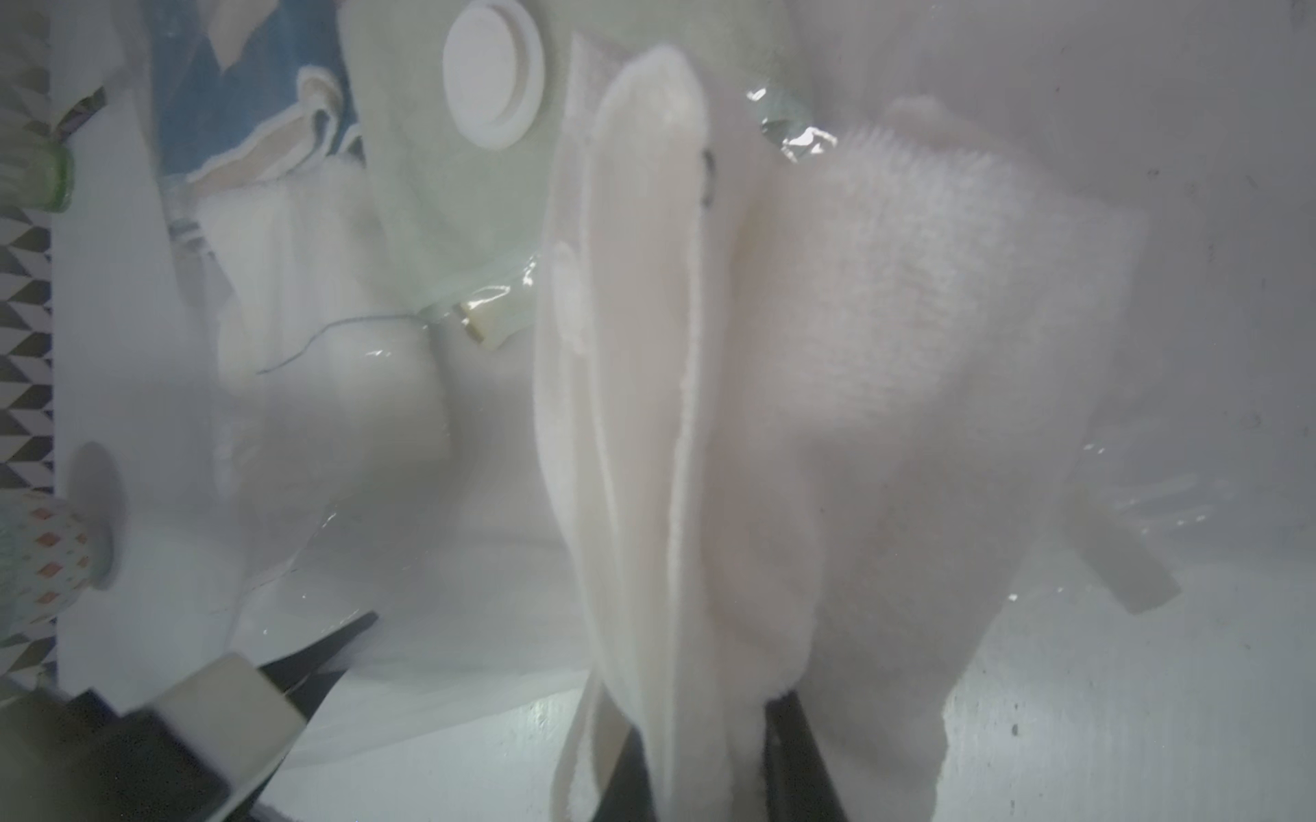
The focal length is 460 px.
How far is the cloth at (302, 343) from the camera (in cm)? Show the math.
True size ≈ 19.0 cm
Endpoints: (251, 186), (350, 490)
Size in pixels = sqrt((350 - 251)^2 + (490 - 186)^2) = 320 px
Depth = focal length * true size / size in pixels = 460 * 19.0 / 320 = 27.3 cm
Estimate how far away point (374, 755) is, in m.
0.27
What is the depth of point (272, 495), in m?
0.30
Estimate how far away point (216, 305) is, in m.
0.33
